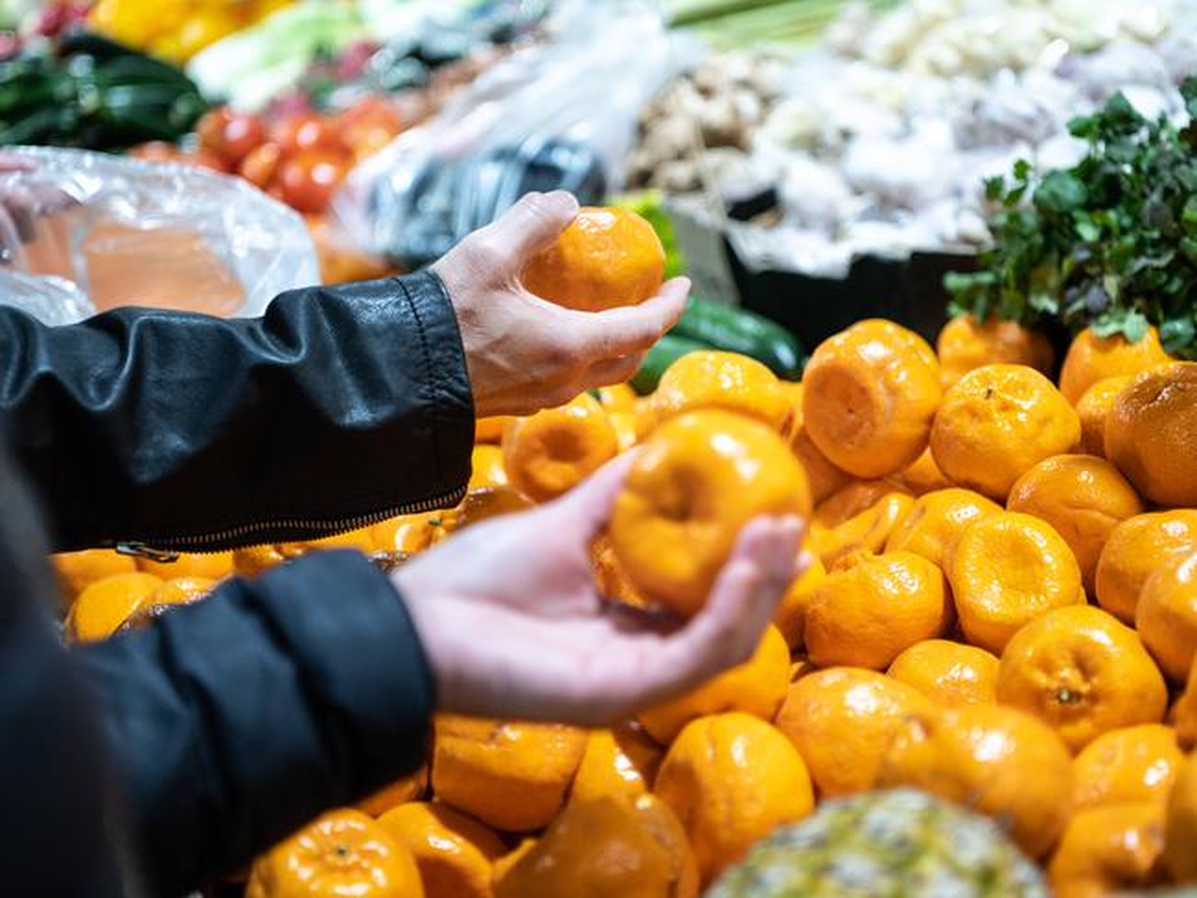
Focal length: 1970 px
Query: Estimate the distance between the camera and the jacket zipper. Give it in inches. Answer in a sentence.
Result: The estimated depth of the jacket zipper from the camera is 35.7 inches.
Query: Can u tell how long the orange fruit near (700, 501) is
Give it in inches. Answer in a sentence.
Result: Taking its longest dimension, the orange fruit near (700, 501) measures about 2.8 inches.
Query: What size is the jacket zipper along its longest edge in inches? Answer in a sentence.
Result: The physical length of the jacket zipper comes to roughly 6.4 inches.
